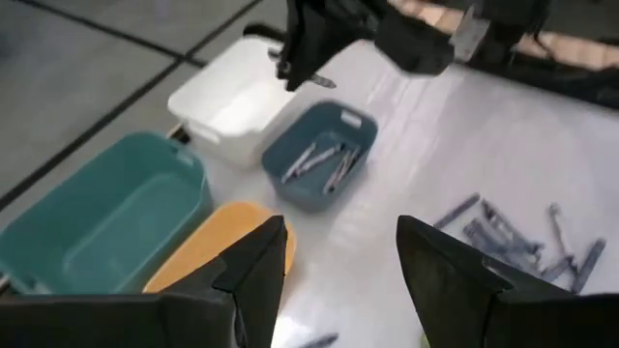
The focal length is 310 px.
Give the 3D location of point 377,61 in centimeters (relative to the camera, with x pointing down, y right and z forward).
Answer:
(-22.1, 12.5, 59.5)

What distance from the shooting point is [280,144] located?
420 millimetres

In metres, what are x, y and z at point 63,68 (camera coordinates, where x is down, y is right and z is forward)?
(-0.658, -1.496, 1.864)

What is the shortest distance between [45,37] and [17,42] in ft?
0.536

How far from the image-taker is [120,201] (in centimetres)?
42.3

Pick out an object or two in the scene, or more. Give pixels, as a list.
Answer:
- yellow bin (209, 256)

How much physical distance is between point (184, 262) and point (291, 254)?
0.117m

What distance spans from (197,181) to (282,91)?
6.86 inches

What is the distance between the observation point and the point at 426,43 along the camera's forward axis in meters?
0.206

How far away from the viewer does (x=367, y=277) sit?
0.371 metres

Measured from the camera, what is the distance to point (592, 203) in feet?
1.351

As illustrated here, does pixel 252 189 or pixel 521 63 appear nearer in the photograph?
pixel 252 189

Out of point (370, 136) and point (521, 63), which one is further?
point (521, 63)

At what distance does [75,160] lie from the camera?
145.9cm

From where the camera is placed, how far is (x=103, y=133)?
1530 millimetres

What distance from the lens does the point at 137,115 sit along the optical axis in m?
1.578

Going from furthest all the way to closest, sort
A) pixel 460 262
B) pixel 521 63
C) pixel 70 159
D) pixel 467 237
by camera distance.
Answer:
pixel 70 159
pixel 521 63
pixel 467 237
pixel 460 262

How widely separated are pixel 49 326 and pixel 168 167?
17.34 inches
